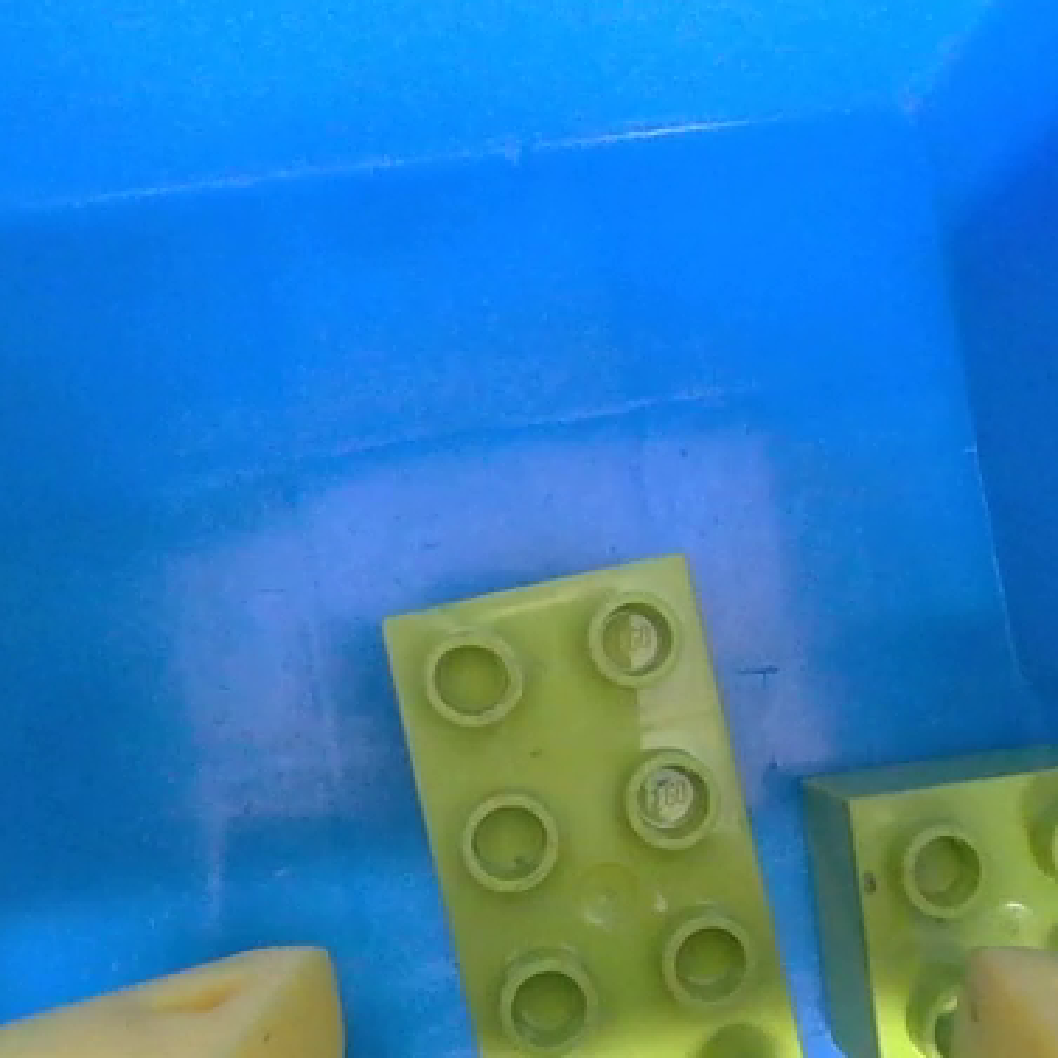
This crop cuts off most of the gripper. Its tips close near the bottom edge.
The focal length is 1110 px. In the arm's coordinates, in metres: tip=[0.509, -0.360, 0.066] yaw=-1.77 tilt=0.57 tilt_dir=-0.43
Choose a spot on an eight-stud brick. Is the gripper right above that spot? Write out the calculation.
Eight-stud brick: at (599, 885)
Going straight down, the gripper lands at: (623, 965)
Offset right in the picture ≈ -0.003 m
Offset up in the picture ≈ 0.008 m
Picture right, in the arm's axes = (cos(yaw), sin(yaw)) = (cos(-1.77), sin(-1.77)) = (-0.198, -0.980)
Picture up, in the arm's axes = (-sin(yaw), cos(yaw)) = (0.980, -0.198)
Move = offset right × picture right + offset up × picture up = -0.003 × (-0.198, -0.980) + 0.008 × (0.980, -0.198) = (0.008, 0.001) m
Target = tip + move = (0.509, -0.360) + (0.008, 0.001) = (0.517, -0.359) m
Distance to move = √(0.008² + 0.001²) = 0.008 m
Lined up (within 0.02 m)? 0.008 < 0.02, so yes
